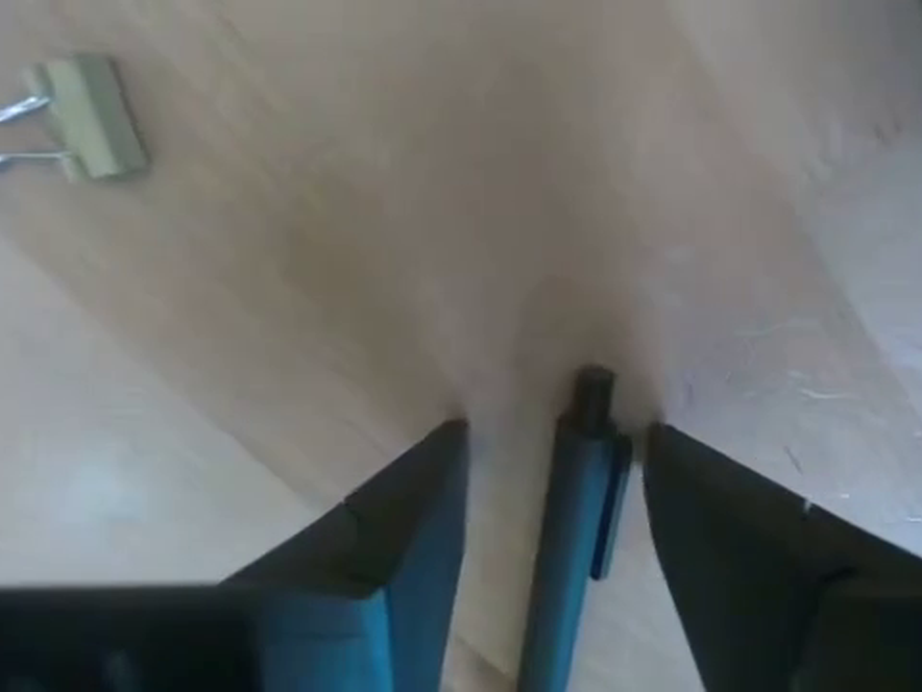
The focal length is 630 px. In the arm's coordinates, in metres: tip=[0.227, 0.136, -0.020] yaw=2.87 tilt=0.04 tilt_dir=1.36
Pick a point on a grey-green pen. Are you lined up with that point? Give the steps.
Grey-green pen: pixel (573, 529)
Spot straight below the gripper: (570, 450)
Offset right in the image ≈ -0.001 m
Offset up in the image ≈ -0.005 m
Image right, in the arm's axes = (cos(yaw), sin(yaw)) = (cos(2.87), sin(2.87)) = (-0.963, 0.268)
Image up, in the arm's axes = (-sin(yaw), cos(yaw)) = (-0.268, -0.963)
Move = offset right × image right + offset up × image up = -0.001 × (-0.963, 0.268) + (-0.005) × (-0.268, -0.963) = (0.002, 0.005) m
Goal = tip + move = (0.227, 0.136) + (0.002, 0.005) = (0.229, 0.141) m
Distance to move = √(0.002² + 0.005²) = 0.005 m
Lined up (within 0.02 m)? 0.005 < 0.02, so yes
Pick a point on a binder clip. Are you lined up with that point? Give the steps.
Binder clip: pixel (62, 118)
Spot straight below the gripper: (570, 450)
Offset right in the image ≈ -0.064 m
Offset up in the image ≈ 0.056 m
Image right, in the arm's axes = (cos(yaw), sin(yaw)) = (cos(2.87), sin(2.87)) = (-0.963, 0.268)
Image up, in the arm's axes = (-sin(yaw), cos(yaw)) = (-0.268, -0.963)
Move = offset right × image right + offset up × image up = -0.064 × (-0.963, 0.268) + 0.056 × (-0.268, -0.963) = (0.047, -0.071) m
Goal = tip + move = (0.227, 0.136) + (0.047, -0.071) = (0.274, 0.065) m
Distance to move = √(0.047² + (-0.071)²) = 0.085 m
Lined up (within 0.02 m)? 0.085 ≥ 0.02, so no
